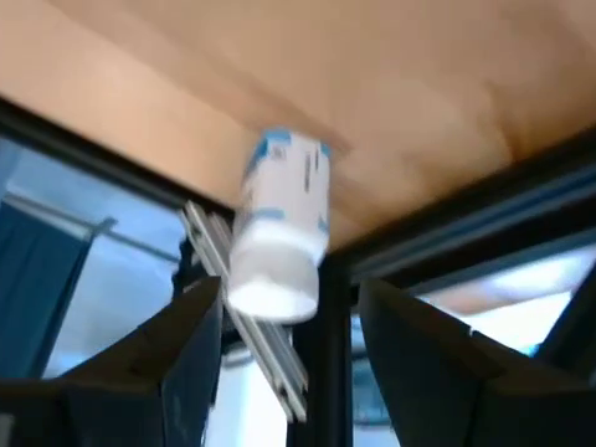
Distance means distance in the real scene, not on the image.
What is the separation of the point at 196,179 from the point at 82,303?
84.30 inches

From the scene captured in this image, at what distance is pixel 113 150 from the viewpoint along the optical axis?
0.716 feet

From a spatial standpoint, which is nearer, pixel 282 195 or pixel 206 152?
pixel 282 195

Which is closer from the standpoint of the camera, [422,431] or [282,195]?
[422,431]

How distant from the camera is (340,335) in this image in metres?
0.260

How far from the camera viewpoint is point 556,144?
0.647 feet

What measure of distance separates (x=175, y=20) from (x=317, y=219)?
0.099 m

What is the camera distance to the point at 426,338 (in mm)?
74

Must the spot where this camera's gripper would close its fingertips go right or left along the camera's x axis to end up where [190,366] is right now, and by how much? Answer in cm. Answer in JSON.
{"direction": "left", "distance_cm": 1.8}

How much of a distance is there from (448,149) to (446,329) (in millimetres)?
152

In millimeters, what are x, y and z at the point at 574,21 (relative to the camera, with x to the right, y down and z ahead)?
(97, -71, 150)

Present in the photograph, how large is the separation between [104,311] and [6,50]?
2.252 meters

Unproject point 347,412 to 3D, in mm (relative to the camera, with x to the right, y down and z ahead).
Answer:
(28, 110, 236)

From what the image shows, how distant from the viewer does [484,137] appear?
7.78 inches

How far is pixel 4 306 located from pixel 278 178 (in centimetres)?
180.2

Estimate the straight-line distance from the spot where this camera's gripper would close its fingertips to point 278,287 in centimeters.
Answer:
5.3

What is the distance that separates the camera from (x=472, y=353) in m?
0.065

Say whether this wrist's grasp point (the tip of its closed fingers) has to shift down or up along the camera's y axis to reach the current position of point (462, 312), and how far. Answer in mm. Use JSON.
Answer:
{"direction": "down", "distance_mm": 57}

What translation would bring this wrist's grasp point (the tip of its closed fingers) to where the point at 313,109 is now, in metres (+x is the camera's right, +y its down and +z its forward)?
(0.007, -0.071, 0.079)

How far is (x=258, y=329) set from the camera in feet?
0.791

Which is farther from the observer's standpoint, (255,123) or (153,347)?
(255,123)

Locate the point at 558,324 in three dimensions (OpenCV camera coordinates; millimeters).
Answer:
(101, 40, 166)

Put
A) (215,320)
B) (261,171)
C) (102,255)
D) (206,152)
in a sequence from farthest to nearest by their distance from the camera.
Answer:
(102,255) > (206,152) > (261,171) > (215,320)

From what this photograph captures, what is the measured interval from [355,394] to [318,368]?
0.029 metres

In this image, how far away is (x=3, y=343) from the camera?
145.9 cm

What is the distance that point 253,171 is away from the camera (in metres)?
0.190

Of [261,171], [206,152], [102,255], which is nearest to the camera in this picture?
[261,171]
